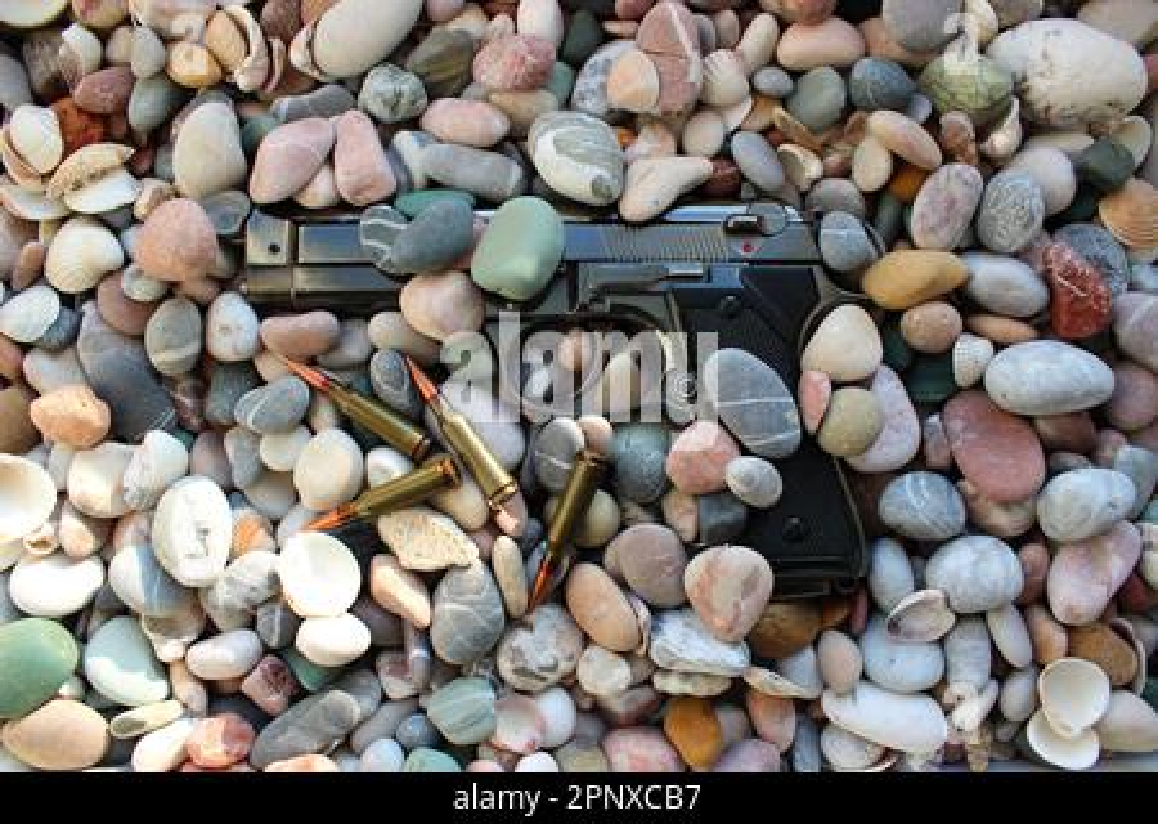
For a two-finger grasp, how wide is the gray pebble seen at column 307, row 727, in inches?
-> 0.6 inches
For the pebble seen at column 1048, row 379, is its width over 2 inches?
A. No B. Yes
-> A. No
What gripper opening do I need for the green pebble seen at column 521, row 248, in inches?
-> 1.0 inches
